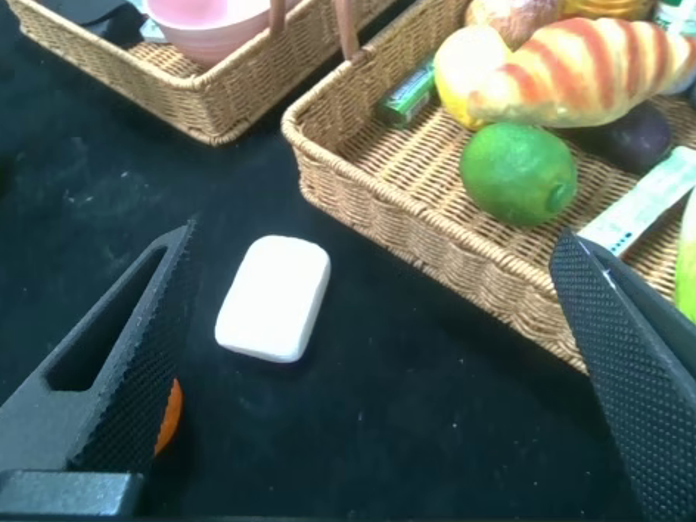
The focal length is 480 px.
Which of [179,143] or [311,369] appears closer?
[311,369]

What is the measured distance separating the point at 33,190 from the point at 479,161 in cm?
39.0

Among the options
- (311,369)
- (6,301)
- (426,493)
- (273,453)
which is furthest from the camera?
(6,301)

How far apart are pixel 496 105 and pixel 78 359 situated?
0.301 metres

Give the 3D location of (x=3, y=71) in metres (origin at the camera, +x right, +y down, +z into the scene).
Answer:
(-0.395, -0.217, 0.540)

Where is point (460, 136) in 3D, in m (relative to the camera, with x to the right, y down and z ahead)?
(0.093, -0.103, 0.399)

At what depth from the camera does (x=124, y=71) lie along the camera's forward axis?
432mm

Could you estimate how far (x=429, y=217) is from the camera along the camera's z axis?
27.9 centimetres

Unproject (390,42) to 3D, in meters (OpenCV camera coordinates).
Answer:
(0.034, -0.176, 0.386)

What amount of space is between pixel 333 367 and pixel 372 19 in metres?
0.382

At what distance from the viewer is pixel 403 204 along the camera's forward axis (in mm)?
287

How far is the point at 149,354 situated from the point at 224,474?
8.57 inches

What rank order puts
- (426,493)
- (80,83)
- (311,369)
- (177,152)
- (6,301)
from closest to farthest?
(426,493), (311,369), (6,301), (177,152), (80,83)

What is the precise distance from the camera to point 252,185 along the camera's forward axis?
1.318 feet

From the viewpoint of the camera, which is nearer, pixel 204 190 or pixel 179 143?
pixel 204 190

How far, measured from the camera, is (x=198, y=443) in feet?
0.960

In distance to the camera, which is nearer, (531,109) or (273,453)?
(273,453)

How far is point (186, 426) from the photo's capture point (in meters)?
0.299

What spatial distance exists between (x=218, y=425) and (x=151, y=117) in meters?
0.316

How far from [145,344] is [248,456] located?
219mm

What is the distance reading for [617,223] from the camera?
308 millimetres

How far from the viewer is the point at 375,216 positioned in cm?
33.2

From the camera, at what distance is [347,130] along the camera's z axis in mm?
399
